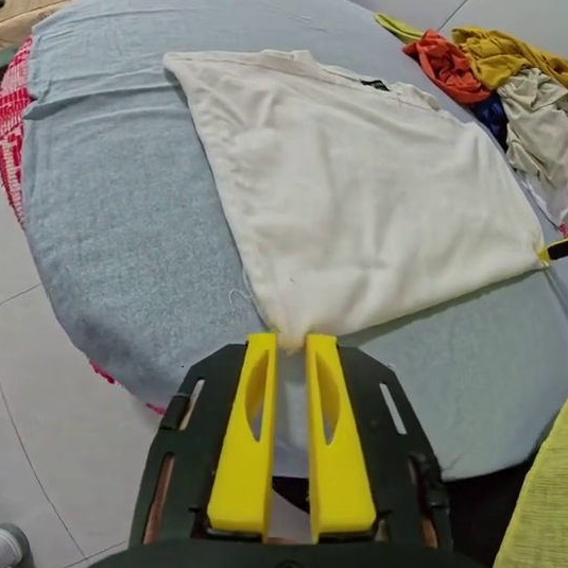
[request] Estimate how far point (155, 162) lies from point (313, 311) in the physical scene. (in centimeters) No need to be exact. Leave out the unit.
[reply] 22
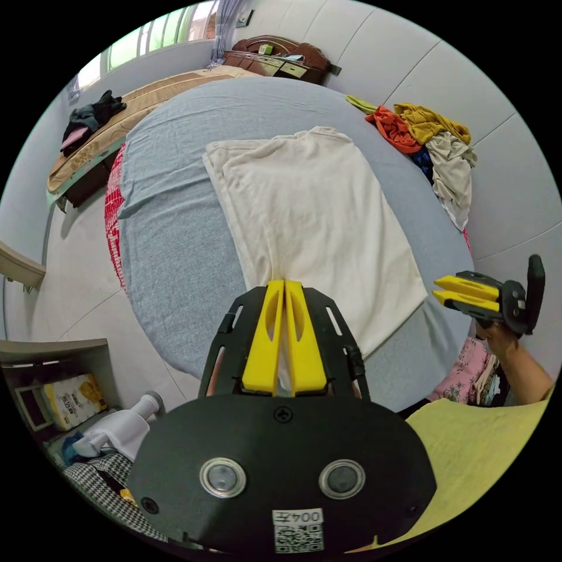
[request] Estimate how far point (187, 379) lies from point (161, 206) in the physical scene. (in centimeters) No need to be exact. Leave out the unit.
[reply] 124
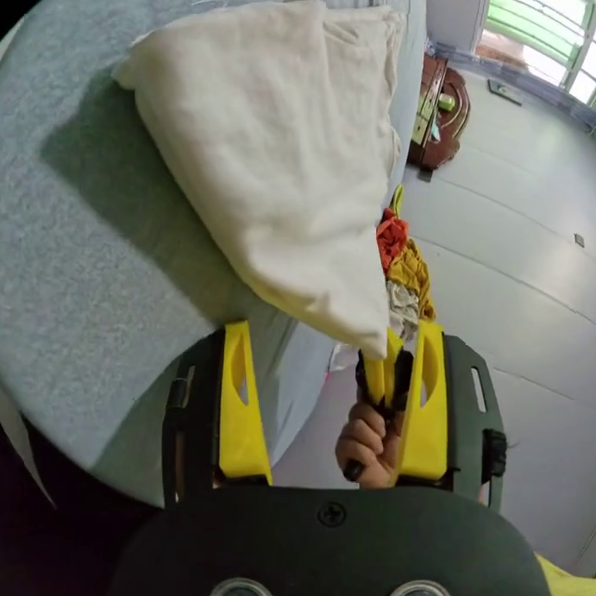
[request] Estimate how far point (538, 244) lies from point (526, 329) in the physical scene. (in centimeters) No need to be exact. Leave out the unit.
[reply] 81
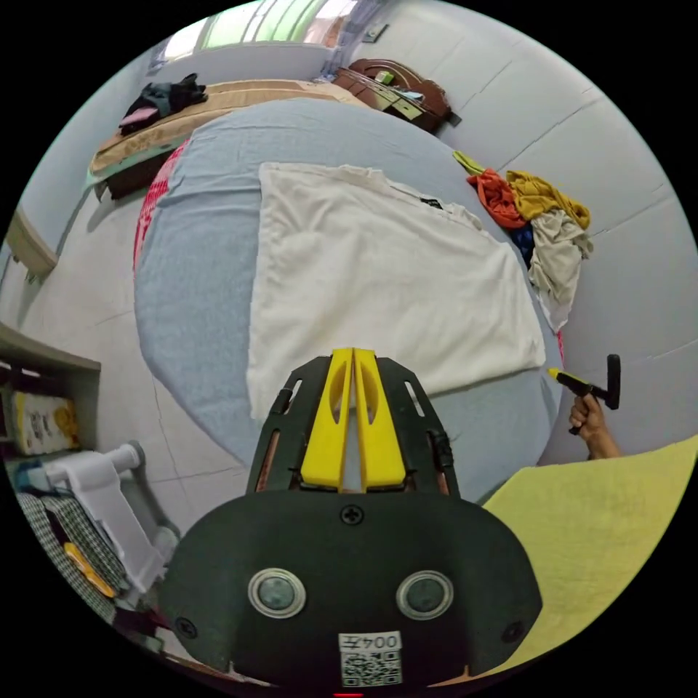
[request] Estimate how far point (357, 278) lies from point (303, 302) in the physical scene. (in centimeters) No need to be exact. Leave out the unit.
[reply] 8
